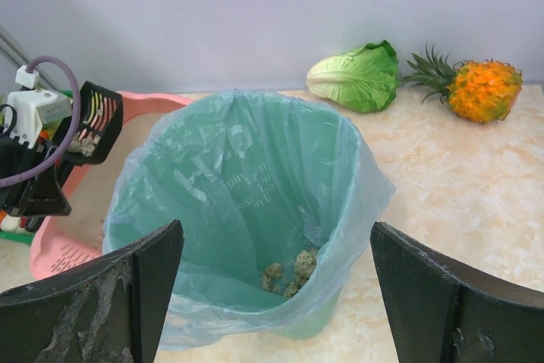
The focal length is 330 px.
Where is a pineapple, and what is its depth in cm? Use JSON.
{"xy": [477, 86], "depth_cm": 52.8}
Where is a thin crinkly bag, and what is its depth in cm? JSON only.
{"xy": [252, 166], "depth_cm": 40.5}
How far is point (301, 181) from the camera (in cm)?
40.2
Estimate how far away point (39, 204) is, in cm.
41.7
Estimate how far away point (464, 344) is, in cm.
7.4
